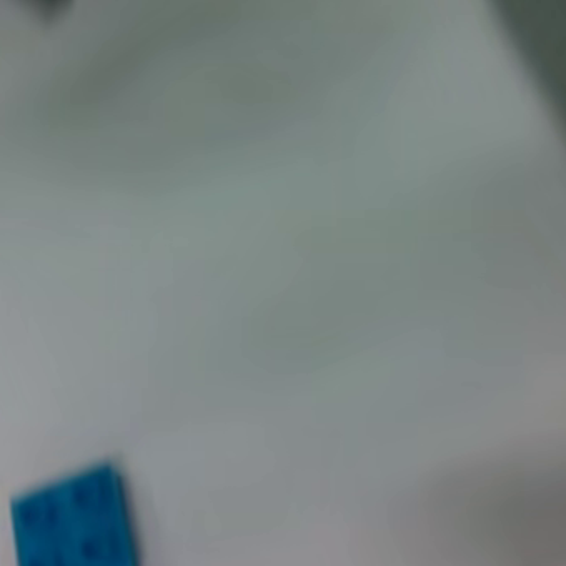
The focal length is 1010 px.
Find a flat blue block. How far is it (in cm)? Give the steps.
Position in the image: (79, 523)
Opposite edges: (14, 534), (132, 520)
Apparent size = √((132 − 14)² + (534 − 520)²) = 119 px
Actual size ≈ 3.5 cm
Distance from the camera = focal length × actual size / apparent size = 1010 × 3.5 / 119 = 29.7 cm
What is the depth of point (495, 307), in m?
0.296
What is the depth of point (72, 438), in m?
0.313
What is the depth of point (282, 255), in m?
0.327
